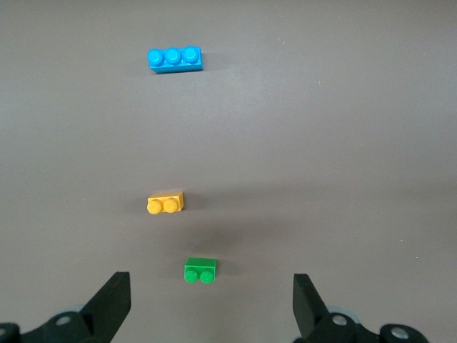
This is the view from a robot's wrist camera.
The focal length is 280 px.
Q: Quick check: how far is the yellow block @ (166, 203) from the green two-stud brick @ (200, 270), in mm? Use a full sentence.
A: The Euclidean distance from the yellow block @ (166, 203) to the green two-stud brick @ (200, 270) measures 156 millimetres.
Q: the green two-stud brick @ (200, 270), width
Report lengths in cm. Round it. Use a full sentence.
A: The green two-stud brick @ (200, 270) is approximately 5 centimetres in width.
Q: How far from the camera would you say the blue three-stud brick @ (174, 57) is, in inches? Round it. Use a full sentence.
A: Relative to the camera, the blue three-stud brick @ (174, 57) sits at a depth of 20 inches.
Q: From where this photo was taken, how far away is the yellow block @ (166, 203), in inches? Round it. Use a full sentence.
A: In camera coordinates, the yellow block @ (166, 203) has a depth of 21 inches.
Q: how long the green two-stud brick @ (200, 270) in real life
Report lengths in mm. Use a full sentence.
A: In real life, the green two-stud brick @ (200, 270) is about 64 millimetres long.
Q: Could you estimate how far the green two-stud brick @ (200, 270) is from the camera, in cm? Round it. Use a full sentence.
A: Seen from the camera, the green two-stud brick @ (200, 270) lies at a depth of 56 centimetres.
